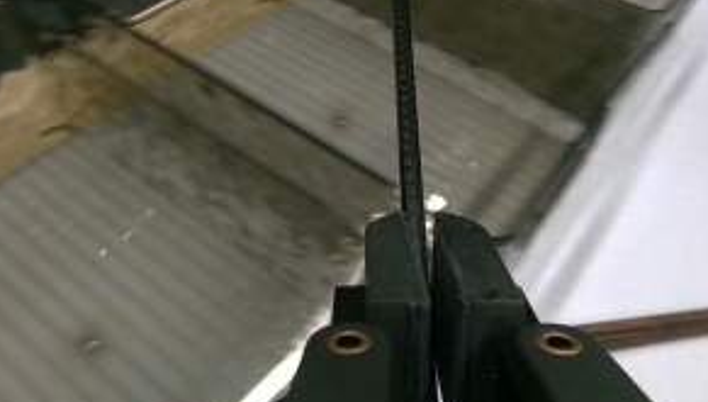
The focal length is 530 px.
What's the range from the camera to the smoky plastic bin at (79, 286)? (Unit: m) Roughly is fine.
0.24 m
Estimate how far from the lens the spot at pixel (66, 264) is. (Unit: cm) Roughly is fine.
25 cm
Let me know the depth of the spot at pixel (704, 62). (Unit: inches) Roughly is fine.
14 in
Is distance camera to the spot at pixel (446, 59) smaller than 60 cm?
yes
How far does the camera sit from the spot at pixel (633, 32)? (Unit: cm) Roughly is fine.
27 cm
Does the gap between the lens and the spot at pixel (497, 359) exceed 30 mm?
yes
